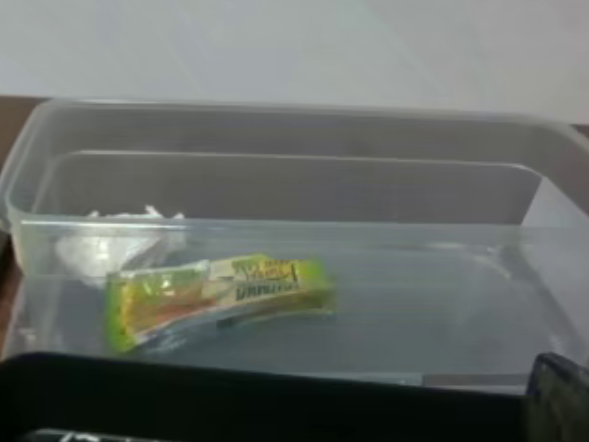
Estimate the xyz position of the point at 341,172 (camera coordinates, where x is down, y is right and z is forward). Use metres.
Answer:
(-0.031, 0.028, 0.390)

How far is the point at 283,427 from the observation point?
277 mm

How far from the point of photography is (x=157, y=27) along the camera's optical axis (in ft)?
1.81

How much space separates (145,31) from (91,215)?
0.850 feet

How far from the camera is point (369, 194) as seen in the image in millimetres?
402

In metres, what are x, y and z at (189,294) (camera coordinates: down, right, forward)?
(0.038, -0.055, 0.313)

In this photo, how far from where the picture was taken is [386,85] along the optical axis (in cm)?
61.8

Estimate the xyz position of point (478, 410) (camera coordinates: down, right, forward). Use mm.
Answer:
(80, 77, 277)

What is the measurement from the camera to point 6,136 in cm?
49.9

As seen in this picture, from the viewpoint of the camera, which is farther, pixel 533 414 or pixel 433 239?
pixel 433 239

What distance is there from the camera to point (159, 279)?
309 mm

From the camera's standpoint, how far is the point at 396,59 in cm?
60.4

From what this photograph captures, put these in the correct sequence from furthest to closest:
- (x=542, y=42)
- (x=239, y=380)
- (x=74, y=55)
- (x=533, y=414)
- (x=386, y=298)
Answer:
(x=542, y=42) > (x=74, y=55) > (x=386, y=298) > (x=239, y=380) > (x=533, y=414)

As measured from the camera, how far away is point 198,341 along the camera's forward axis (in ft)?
1.02

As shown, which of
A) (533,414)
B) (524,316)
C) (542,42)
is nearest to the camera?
(533,414)

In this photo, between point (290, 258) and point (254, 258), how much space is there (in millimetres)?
17

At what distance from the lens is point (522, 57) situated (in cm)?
62.2

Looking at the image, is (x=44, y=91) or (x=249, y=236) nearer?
(x=249, y=236)

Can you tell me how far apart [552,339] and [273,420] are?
172 mm

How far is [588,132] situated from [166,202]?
481mm

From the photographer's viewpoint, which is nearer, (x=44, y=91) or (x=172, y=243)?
(x=172, y=243)

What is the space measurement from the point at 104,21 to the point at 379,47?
0.862 ft

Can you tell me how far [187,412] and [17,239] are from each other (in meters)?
0.11
